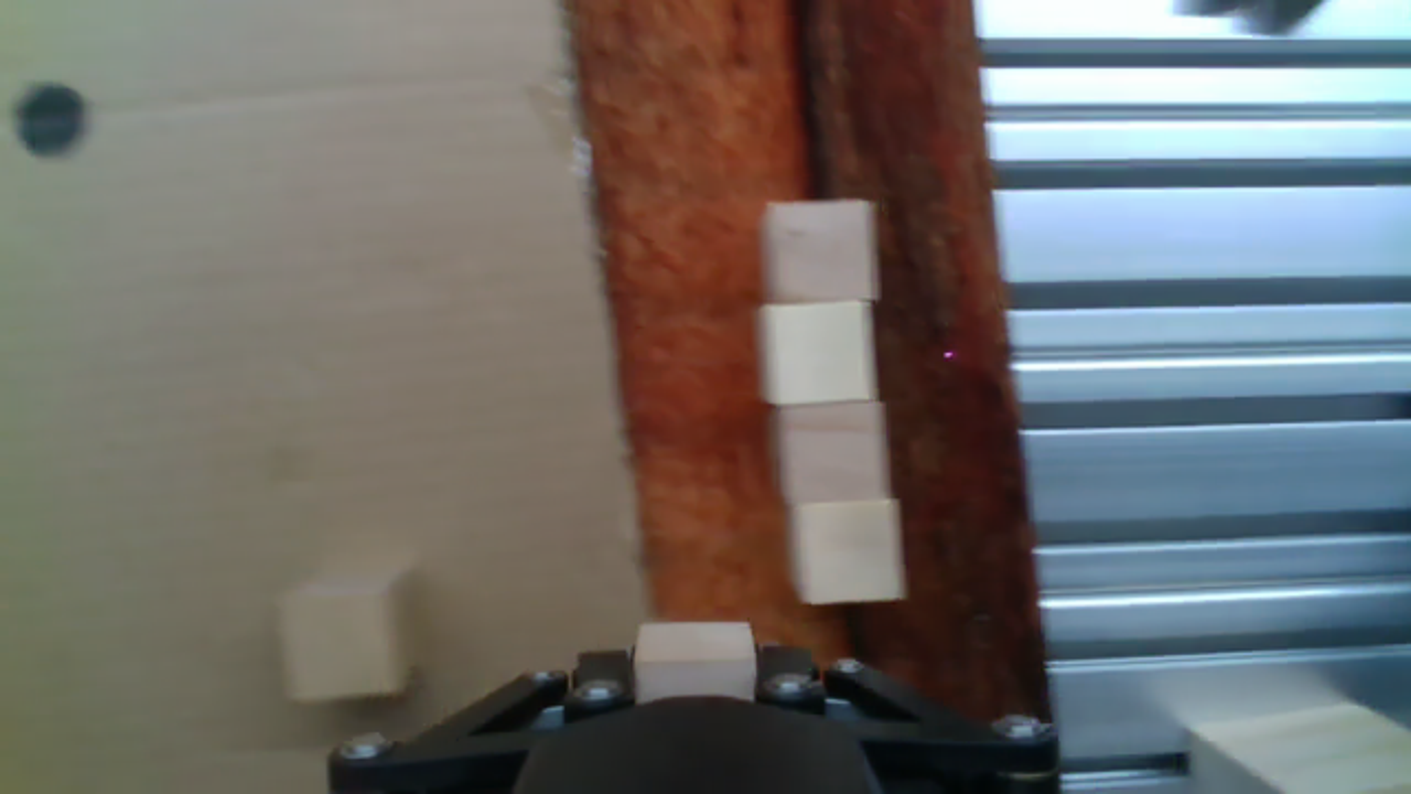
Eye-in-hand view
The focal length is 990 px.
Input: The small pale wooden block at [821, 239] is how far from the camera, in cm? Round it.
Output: It's 29 cm away.
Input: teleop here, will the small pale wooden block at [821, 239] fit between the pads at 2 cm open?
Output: No
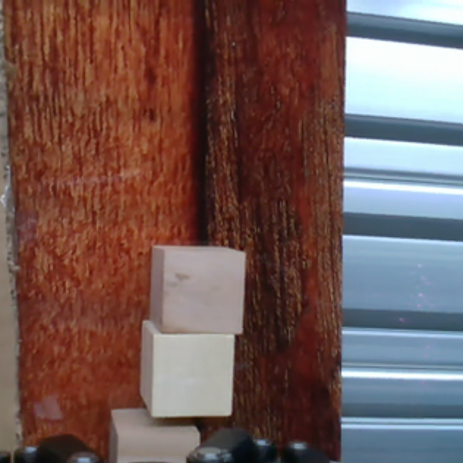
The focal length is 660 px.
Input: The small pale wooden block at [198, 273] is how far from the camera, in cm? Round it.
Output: It's 23 cm away.
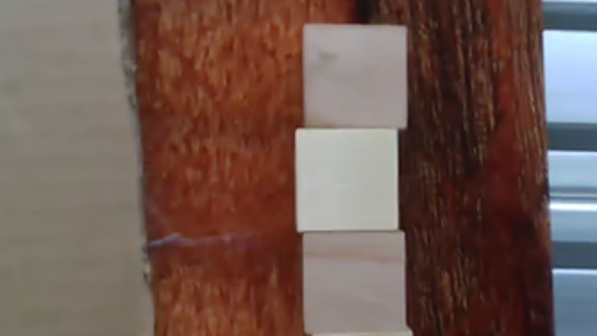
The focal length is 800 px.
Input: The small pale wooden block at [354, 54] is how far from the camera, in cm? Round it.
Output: It's 23 cm away.
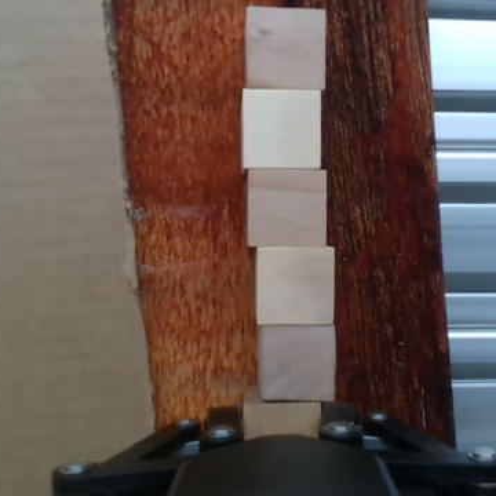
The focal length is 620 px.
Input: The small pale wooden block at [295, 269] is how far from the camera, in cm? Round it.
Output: It's 24 cm away.
